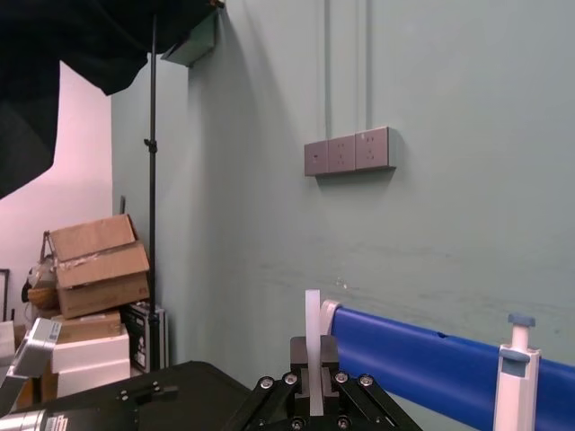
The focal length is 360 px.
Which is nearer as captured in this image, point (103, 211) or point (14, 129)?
point (14, 129)

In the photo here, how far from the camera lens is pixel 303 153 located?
1.003 m

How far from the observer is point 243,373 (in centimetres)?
126.2

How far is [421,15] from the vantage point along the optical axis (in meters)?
0.729

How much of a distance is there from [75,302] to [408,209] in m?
1.551

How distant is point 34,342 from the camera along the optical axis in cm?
32.7

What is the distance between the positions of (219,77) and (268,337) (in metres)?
0.952

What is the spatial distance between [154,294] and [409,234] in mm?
845

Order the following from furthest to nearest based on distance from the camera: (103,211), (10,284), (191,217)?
(103,211) > (10,284) > (191,217)

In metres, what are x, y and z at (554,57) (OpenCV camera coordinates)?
(0.427, -0.265, 0.568)

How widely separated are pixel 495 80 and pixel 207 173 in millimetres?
1046

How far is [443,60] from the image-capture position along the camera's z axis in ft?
2.299

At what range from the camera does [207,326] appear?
1.451 m

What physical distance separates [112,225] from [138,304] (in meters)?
0.405

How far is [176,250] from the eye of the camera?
5.396ft

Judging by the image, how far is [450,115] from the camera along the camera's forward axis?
69.3 centimetres

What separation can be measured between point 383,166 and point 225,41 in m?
0.862

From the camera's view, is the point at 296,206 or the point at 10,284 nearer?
the point at 296,206

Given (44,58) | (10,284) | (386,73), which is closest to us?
(386,73)

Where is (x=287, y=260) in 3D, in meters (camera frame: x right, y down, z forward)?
(-0.012, 0.119, 1.067)

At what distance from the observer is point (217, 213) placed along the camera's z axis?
53.41 inches

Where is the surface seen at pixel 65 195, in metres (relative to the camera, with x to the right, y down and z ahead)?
(-1.432, -0.165, 2.225)
